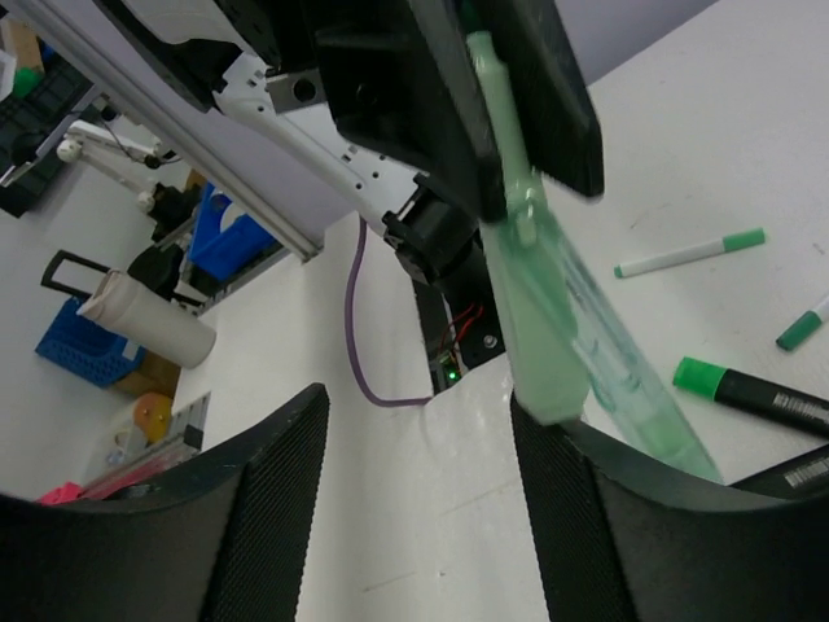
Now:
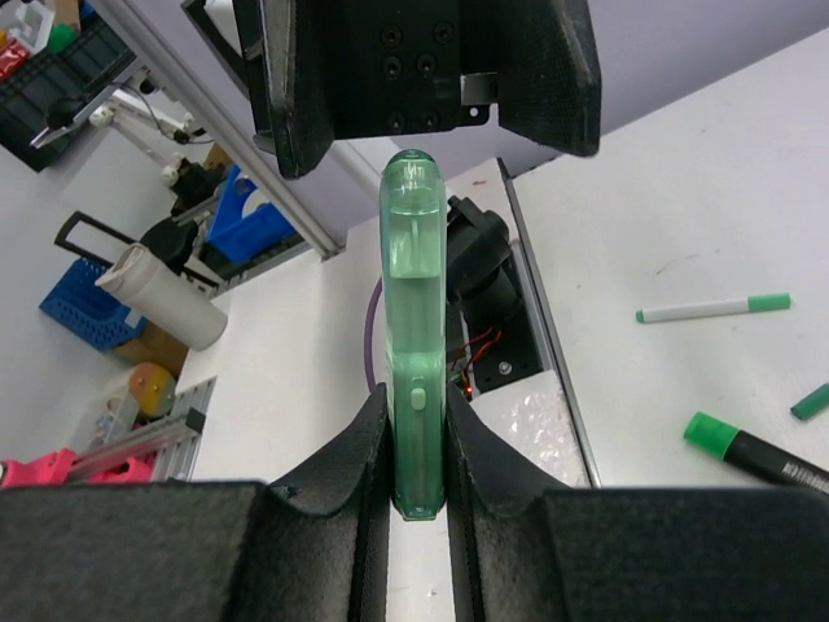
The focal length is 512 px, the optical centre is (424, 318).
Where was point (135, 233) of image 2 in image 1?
[121, 266]
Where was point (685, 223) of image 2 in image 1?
[654, 174]
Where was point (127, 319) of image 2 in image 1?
[124, 352]
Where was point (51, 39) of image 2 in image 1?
[16, 85]
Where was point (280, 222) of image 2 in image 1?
[258, 232]
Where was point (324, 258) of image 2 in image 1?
[304, 261]
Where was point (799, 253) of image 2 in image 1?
[769, 187]
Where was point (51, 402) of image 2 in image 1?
[58, 444]
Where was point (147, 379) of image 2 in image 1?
[151, 409]
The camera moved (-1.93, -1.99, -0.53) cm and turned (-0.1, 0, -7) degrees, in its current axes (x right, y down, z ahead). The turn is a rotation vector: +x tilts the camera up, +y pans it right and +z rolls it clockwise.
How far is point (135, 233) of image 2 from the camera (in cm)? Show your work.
In image 1: (121, 266)
Lens distortion: small
With the camera's turn undone = (121, 266) rotated by (0.1, 0, 7) degrees = (130, 229)
Parallax in x = 130 - 135 = -5 px, too small to triangulate
Depth ≈ 265.0 cm
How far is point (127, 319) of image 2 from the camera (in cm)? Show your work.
In image 1: (124, 352)
Lens distortion: small
With the camera's turn undone = (124, 352) rotated by (0.1, 0, 7) degrees = (122, 314)
Parallax in x = 122 - 127 = -5 px, too small to triangulate
Depth ≈ 222.9 cm
